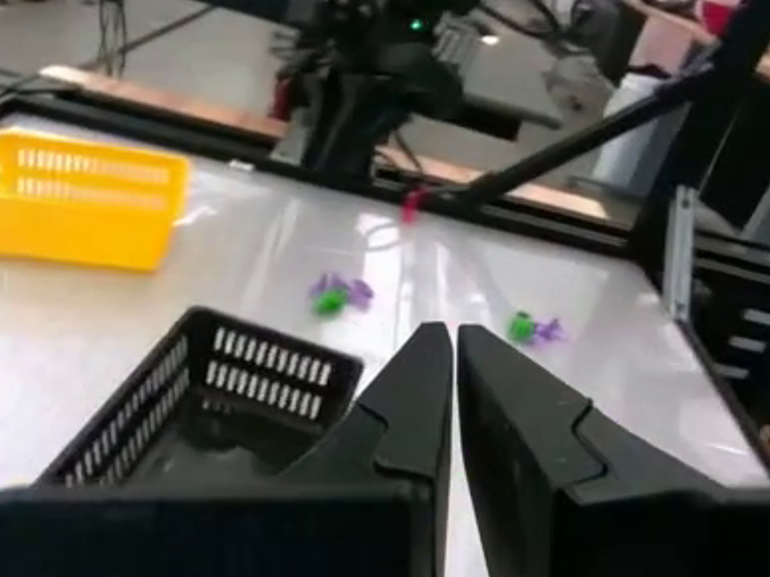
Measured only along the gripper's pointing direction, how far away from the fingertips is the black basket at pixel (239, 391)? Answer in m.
0.248 m

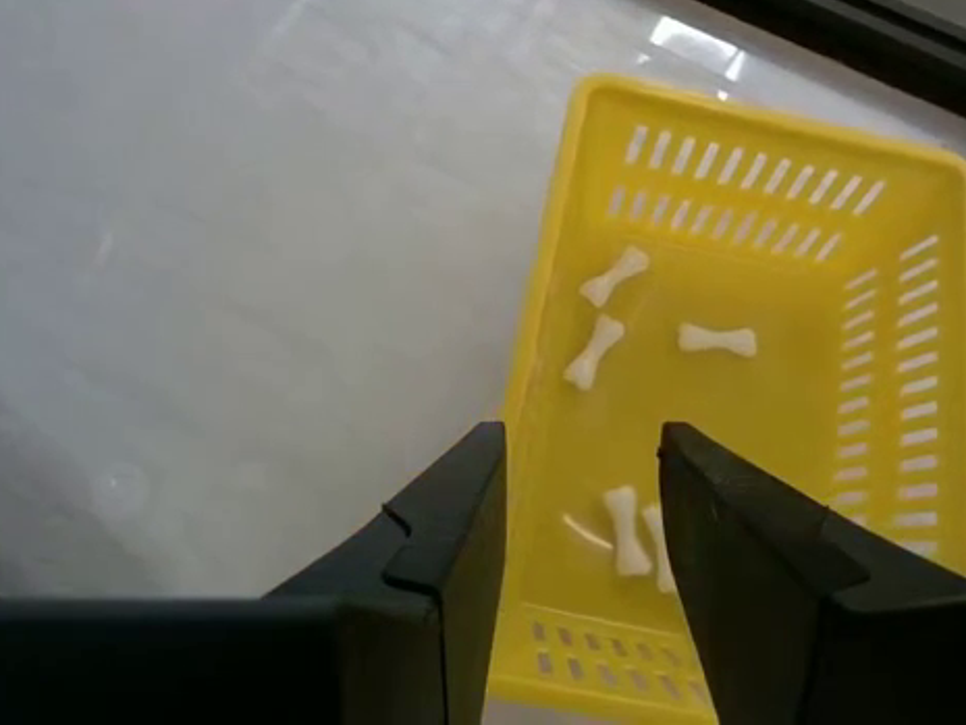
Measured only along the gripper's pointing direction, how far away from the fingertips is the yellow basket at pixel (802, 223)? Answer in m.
0.113 m

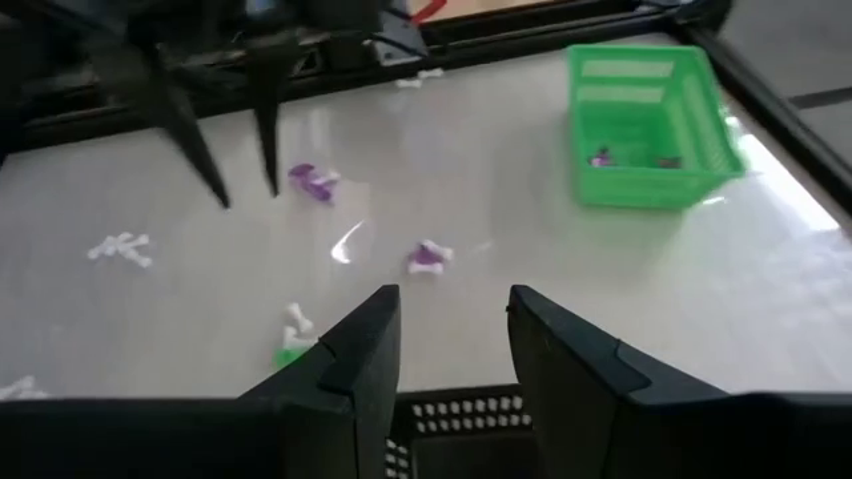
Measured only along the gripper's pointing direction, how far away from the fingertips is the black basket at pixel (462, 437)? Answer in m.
0.104 m

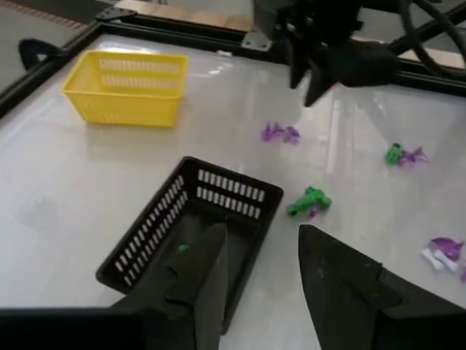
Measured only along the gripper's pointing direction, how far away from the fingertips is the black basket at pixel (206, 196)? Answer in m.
0.248 m

